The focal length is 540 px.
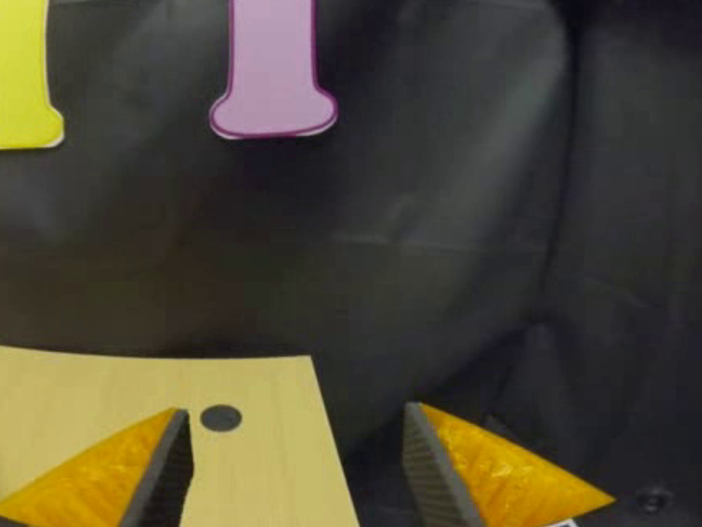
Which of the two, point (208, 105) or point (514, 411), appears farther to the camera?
point (514, 411)

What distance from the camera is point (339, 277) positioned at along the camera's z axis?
77.9 centimetres

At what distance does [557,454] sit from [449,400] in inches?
9.62

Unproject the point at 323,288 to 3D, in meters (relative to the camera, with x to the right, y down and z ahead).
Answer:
(-0.039, 0.041, 0.781)

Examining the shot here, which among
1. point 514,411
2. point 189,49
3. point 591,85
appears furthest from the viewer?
point 514,411

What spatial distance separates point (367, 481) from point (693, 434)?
0.616m

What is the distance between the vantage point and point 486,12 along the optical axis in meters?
0.698

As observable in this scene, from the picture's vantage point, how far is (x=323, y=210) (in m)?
0.730

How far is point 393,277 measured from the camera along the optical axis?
801 millimetres

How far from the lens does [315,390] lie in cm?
74.5

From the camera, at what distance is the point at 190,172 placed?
0.659m

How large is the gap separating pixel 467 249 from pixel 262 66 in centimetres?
42.8

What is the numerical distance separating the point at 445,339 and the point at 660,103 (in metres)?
0.540

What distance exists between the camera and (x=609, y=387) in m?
0.794

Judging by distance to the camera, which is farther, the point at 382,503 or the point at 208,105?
the point at 382,503

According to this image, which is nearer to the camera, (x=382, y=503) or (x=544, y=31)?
(x=544, y=31)

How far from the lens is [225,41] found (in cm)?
60.1

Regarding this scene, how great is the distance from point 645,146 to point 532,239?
10.27 inches

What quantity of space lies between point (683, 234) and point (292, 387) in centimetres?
61.1

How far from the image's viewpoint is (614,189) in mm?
757

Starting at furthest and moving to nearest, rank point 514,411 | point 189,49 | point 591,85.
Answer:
point 514,411, point 591,85, point 189,49

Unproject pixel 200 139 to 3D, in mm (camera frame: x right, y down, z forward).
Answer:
(-188, -178, 644)

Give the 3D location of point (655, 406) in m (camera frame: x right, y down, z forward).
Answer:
(0.480, 0.253, 0.714)
